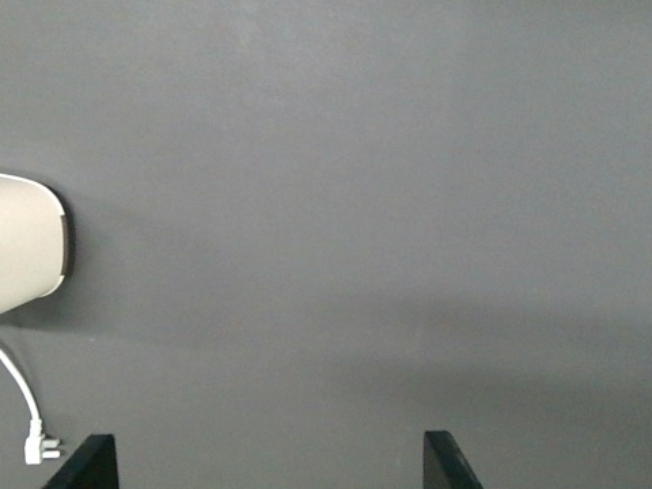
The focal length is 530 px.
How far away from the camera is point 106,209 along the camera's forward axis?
0.579 metres

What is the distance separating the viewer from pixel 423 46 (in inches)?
20.40

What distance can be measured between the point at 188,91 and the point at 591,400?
1.768 feet

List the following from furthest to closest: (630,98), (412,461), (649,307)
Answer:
1. (412,461)
2. (649,307)
3. (630,98)

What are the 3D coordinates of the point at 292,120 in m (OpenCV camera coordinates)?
(-0.035, -0.126, 0.543)

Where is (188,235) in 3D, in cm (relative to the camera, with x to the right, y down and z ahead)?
(-15.2, -1.0, 57.6)

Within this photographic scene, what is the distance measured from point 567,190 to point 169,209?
412 millimetres

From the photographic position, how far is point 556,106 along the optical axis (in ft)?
1.696

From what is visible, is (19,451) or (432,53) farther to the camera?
(19,451)

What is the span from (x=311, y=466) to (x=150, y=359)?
0.757 feet

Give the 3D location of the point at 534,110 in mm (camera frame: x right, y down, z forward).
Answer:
(200, -129, 519)

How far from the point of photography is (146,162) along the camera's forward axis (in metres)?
0.565

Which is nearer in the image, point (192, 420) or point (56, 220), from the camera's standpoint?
point (56, 220)

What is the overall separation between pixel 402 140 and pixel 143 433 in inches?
18.20

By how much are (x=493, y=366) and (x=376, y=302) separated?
0.474ft

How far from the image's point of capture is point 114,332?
0.606m

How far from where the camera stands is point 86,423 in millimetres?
634

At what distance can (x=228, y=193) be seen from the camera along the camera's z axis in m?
0.563

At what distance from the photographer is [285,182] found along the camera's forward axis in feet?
1.821

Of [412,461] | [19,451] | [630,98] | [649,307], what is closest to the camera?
[630,98]

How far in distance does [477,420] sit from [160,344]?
1.217 feet

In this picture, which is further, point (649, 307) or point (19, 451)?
point (19, 451)

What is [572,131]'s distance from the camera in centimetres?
51.9
